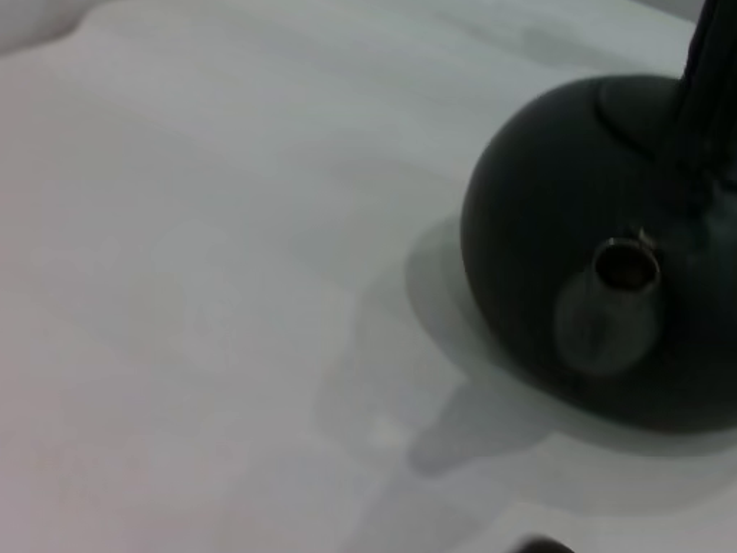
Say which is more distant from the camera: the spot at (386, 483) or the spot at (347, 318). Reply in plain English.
That's the spot at (347, 318).
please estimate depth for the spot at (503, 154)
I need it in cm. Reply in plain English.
About 28.8 centimeters.
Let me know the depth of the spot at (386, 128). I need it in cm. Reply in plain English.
The spot at (386, 128) sits about 43.5 centimeters away.
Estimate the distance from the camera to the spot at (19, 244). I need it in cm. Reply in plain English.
Its depth is about 31.0 centimeters.
